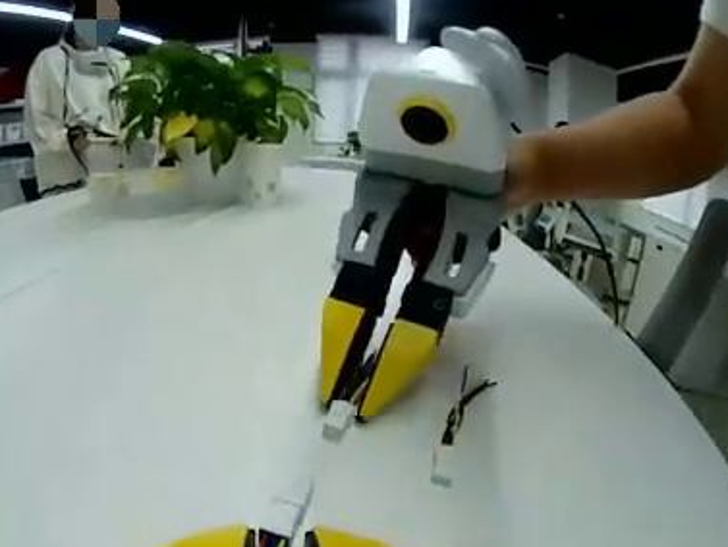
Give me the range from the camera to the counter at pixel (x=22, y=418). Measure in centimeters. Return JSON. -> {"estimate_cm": 13.2}
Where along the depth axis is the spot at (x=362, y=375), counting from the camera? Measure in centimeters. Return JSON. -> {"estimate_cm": 19.2}
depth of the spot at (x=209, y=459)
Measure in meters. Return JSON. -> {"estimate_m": 0.140}
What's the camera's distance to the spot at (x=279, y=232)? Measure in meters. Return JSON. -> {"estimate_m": 0.516}
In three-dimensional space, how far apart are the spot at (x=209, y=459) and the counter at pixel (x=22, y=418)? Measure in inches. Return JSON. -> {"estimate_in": 3.9}
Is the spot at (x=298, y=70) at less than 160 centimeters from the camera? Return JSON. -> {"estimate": true}
